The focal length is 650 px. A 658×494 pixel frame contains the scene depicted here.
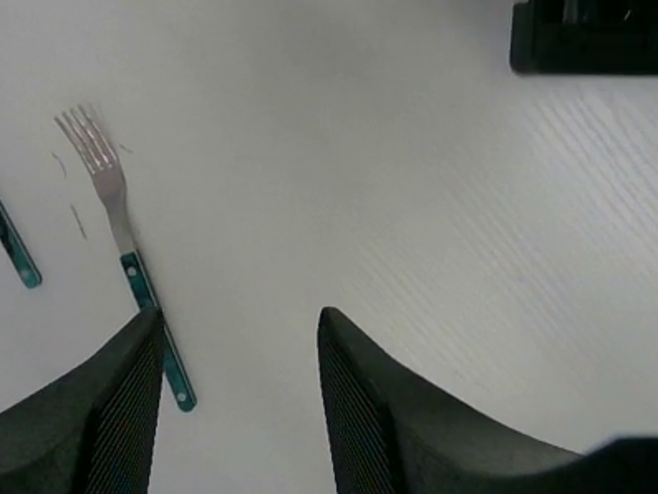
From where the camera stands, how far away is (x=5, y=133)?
0.432 m

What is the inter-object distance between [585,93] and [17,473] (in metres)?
0.346

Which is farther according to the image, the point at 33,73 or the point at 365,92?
the point at 33,73

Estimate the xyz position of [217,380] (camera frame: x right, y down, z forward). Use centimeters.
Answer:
(-7.5, 9.0, 43.3)

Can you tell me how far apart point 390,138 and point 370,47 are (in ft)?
0.169

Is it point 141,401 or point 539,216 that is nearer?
point 141,401

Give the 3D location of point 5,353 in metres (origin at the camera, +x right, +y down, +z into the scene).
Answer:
(-0.247, 0.082, 0.474)

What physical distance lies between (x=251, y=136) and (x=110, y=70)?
105 millimetres

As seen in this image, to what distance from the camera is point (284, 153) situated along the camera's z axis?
389 millimetres

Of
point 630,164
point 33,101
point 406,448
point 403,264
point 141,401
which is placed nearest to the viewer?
point 406,448

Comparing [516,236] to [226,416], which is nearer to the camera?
[516,236]

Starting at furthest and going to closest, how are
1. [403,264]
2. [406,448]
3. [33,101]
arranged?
[33,101]
[403,264]
[406,448]

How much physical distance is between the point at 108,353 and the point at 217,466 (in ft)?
1.208

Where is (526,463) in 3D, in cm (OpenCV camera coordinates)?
(1.2, 1.4, 4.3)

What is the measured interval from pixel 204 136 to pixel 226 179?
0.030m

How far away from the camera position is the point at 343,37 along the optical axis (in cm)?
36.7

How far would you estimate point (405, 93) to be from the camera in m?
0.366

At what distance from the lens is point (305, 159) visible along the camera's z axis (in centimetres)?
38.7

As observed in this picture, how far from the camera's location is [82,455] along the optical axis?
2.85 inches

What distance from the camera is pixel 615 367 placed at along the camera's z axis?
372mm

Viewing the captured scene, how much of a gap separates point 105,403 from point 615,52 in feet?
0.579

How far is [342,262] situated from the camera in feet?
1.297

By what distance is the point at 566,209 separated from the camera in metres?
0.360
